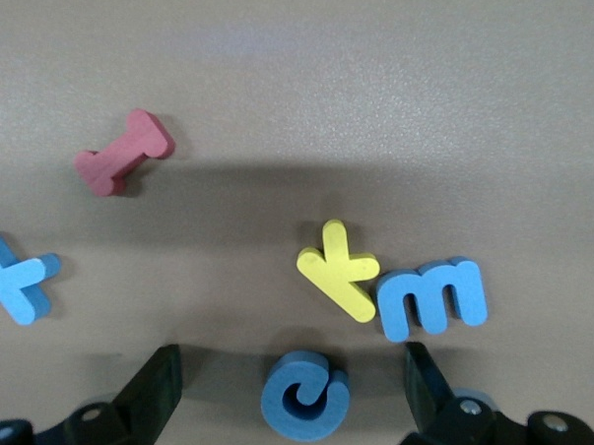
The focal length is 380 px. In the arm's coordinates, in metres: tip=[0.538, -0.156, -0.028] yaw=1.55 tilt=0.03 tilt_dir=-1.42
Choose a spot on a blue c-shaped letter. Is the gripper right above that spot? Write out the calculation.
Blue c-shaped letter: pixel (305, 400)
Going straight down, the gripper lands at: (292, 350)
Offset right in the image ≈ 0.007 m
Offset up in the image ≈ -0.003 m
Image right, in the arm's axes = (cos(yaw), sin(yaw)) = (cos(1.55), sin(1.55)) = (0.021, 1.000)
Image up, in the arm's axes = (-sin(yaw), cos(yaw)) = (-1.000, 0.021)
Move = offset right · image right + offset up · image up = 0.007 · (0.021, 1.000) + (-0.003) · (-1.000, 0.021) = (0.003, 0.007) m
Target = tip + move = (0.538, -0.156) + (0.003, 0.007) = (0.541, -0.149) m
Length of the move = √(0.003² + 0.007²) = 0.008 m
Lined up (within 0.02 m)? 0.008 < 0.02, so yes
